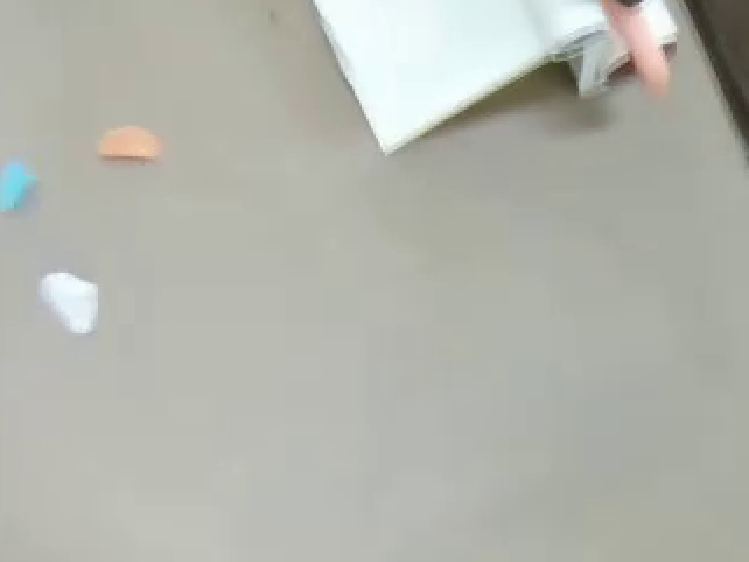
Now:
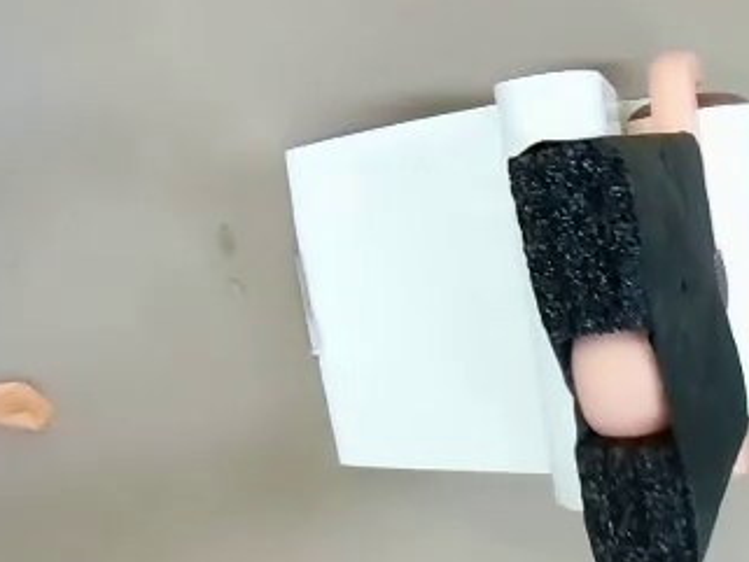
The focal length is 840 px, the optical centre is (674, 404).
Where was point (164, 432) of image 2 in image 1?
[249, 145]
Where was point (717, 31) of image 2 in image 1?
out of view
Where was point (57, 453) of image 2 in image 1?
[167, 173]
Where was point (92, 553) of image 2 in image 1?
[203, 246]
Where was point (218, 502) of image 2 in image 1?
[298, 191]
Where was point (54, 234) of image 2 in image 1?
[147, 30]
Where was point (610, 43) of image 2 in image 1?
out of view
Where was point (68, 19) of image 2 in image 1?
out of view
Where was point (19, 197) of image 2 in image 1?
[117, 11]
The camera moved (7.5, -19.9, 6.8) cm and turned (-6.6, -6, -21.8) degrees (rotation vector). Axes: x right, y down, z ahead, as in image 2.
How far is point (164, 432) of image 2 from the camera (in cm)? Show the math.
Same point in image 1: (249, 145)
Lens distortion: too large to triangulate
Estimated depth ≈ 23.0 cm
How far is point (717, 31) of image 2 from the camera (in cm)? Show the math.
Same point in image 1: out of view, so can't triangulate
Estimated depth ≈ 31.2 cm
